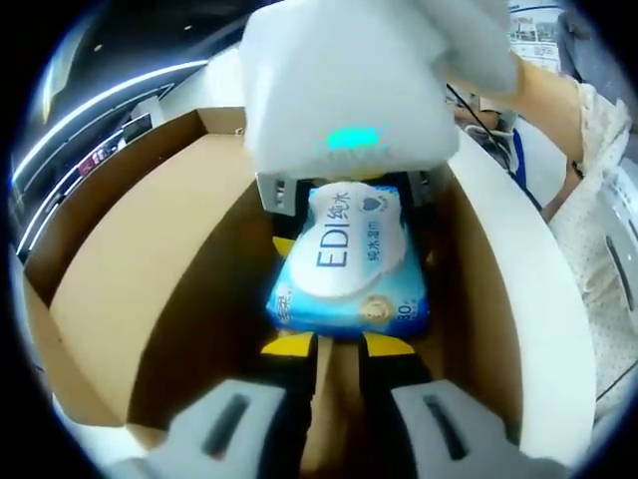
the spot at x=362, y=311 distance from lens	124mm.
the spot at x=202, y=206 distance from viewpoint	131mm.
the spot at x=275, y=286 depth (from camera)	140mm.
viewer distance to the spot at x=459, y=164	309mm.
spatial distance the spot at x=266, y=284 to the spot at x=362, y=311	96mm.
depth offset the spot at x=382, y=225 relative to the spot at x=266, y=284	-26mm.
